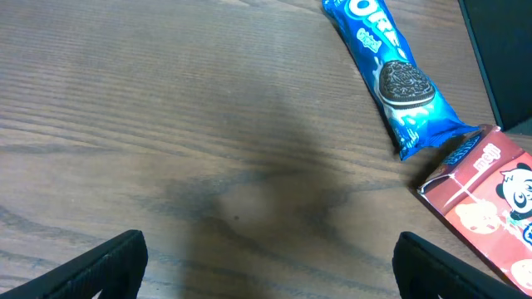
horizontal and vertical gripper correction for the glossy blue packet near (x=421, y=117): Right 11.4cm, up 0.7cm
TCP lateral offset to the red snack box near (x=477, y=188): Right 13.8cm
fingertip approach offset of the glossy blue packet near (x=421, y=117): 11.7cm
